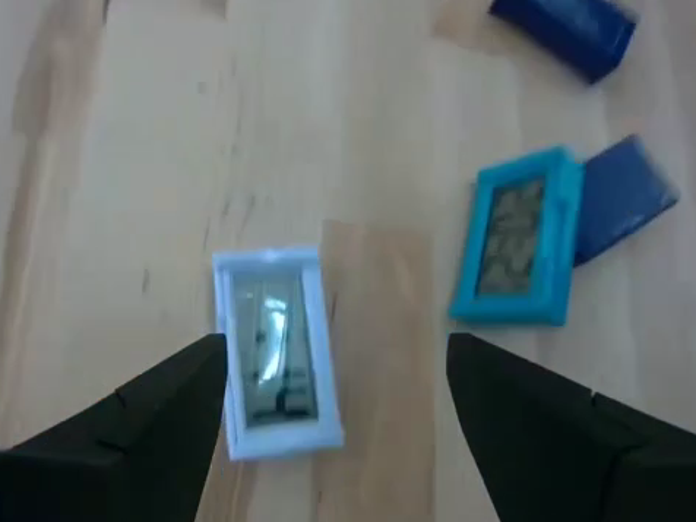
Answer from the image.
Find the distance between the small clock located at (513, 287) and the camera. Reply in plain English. The camera sees the small clock located at (513, 287) at a depth of 15.6 centimeters.
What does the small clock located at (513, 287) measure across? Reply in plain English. In reality, the small clock located at (513, 287) is 3.6 centimeters wide.
